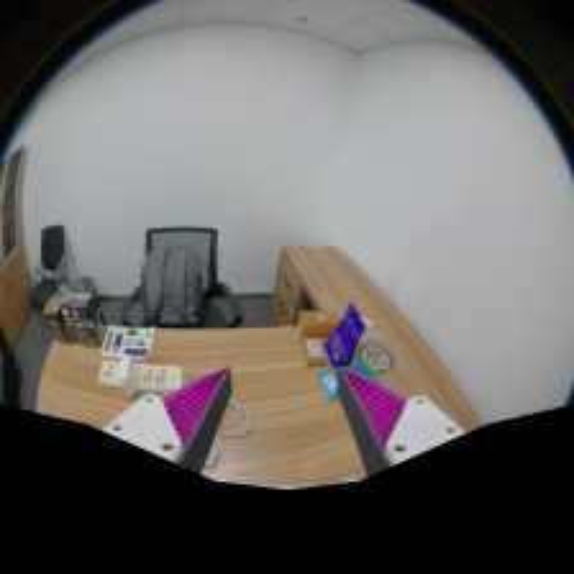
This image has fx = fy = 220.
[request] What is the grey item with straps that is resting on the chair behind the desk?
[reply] Backpack
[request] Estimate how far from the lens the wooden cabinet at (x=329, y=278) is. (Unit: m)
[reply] 1.211
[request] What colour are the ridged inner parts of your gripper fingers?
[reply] Magenta or bright purple
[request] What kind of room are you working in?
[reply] You are in an office with plain white walls.
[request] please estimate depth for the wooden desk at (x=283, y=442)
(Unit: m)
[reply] 0.453
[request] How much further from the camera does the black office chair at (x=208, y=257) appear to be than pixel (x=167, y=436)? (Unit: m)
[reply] 1.089
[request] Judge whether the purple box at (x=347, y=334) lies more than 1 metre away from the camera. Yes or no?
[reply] No.
